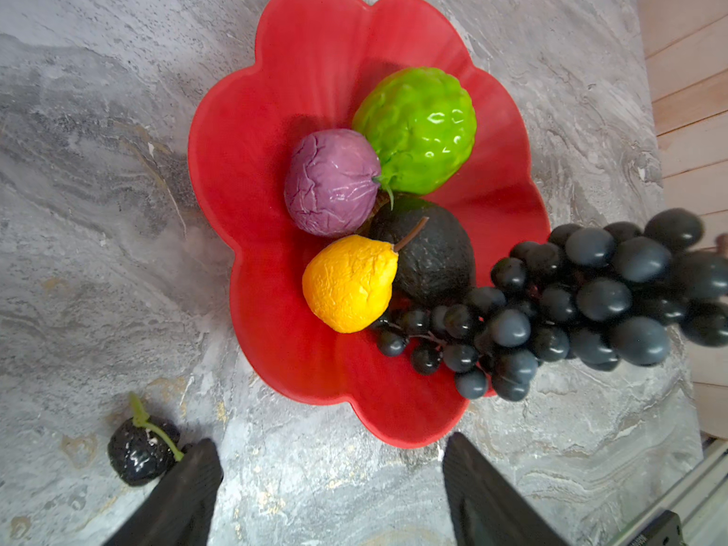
2.8 cm wide hole, the yellow fruit pass or not

No.

Tell me how far it is between the yellow fruit at x=347, y=278 and the bumpy green ball at x=416, y=121. Roughly is fine. Tell me briefly.

Around 9 cm, point to point.

How far into the scene is the yellow fruit, counting from the camera? Roughly is fine. Tell me briefly.

17 cm or so.

